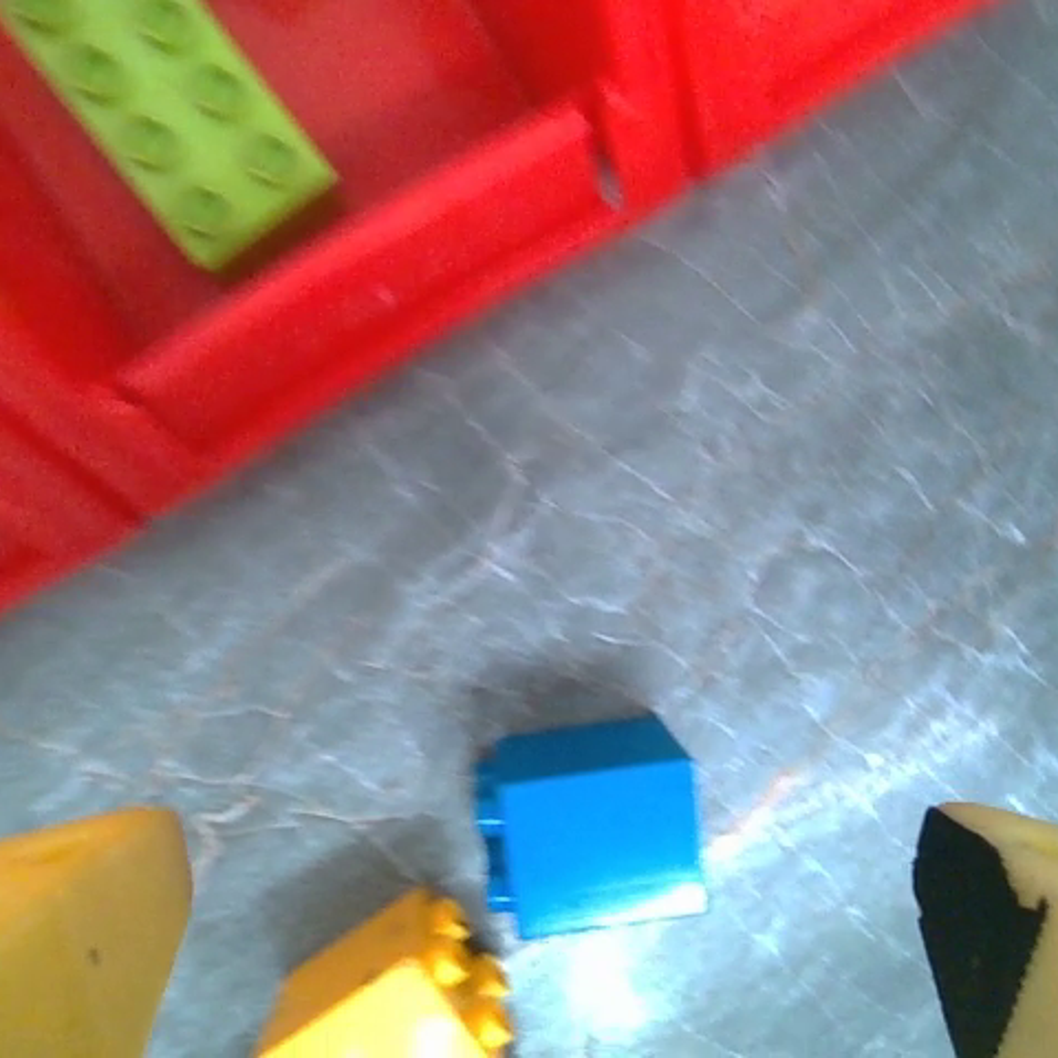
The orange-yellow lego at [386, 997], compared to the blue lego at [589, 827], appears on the left side in the image.
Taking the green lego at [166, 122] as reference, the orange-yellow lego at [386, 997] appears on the right side in the photo.
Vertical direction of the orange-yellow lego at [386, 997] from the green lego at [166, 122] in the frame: down
